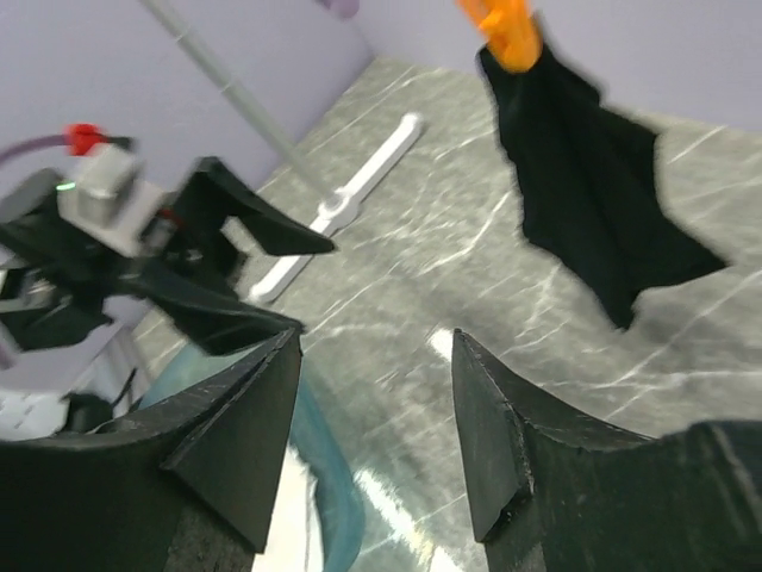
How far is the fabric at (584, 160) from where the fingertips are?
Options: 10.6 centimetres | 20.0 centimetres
20.0 centimetres
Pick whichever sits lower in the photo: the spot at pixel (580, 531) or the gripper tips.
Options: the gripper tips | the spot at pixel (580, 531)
the spot at pixel (580, 531)
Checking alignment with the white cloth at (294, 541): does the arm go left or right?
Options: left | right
left
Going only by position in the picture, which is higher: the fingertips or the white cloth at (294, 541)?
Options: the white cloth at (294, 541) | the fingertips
the fingertips
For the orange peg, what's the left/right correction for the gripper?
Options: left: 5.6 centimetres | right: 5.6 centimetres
right: 5.6 centimetres
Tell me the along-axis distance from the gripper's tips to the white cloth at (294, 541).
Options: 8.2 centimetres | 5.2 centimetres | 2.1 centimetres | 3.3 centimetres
2.1 centimetres
